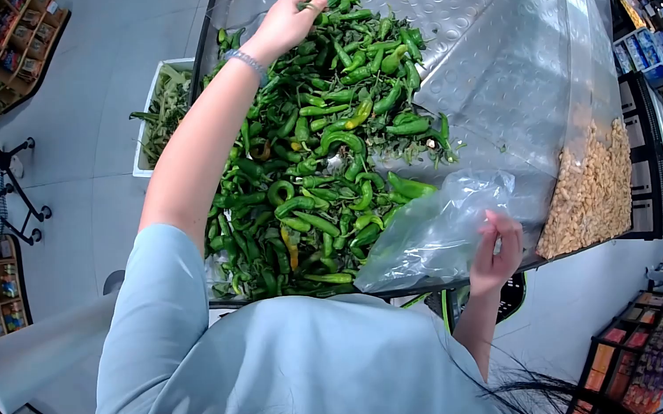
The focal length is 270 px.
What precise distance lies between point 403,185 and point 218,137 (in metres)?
0.265

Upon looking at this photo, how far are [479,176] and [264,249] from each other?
0.360m

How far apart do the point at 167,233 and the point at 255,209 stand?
0.196 m

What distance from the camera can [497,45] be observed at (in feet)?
1.032

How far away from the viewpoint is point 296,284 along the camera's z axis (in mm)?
423

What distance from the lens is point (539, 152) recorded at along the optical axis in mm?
437

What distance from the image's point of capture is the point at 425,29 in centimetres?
33.8

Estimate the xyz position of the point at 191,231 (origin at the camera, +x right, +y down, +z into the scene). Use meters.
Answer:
(-0.143, 0.025, 0.250)

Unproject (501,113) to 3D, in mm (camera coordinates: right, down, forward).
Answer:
(301, -163, 390)

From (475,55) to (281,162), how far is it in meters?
0.341

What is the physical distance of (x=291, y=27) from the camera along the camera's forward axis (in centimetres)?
26.3

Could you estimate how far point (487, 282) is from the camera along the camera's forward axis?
0.987 feet

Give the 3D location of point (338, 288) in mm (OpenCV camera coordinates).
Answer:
(12, 131, 420)

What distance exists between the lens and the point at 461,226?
1.003ft

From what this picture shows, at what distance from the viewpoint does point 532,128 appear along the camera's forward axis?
409 mm

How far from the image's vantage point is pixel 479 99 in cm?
37.3
